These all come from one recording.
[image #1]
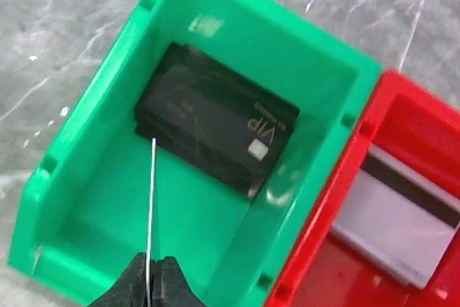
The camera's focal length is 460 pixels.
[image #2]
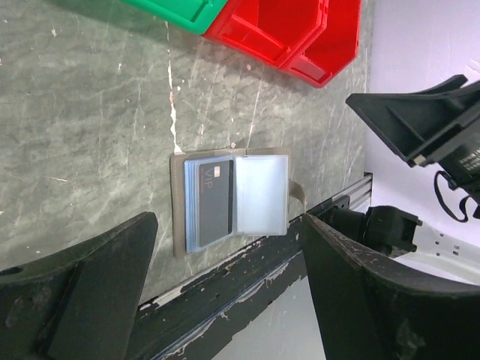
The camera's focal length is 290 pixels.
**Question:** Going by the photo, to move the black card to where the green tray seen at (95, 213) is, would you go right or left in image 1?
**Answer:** left

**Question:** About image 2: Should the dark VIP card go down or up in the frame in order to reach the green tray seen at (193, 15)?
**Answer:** up

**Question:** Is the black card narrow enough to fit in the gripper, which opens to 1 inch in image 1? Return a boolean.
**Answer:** False

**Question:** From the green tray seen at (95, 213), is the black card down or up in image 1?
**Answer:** up

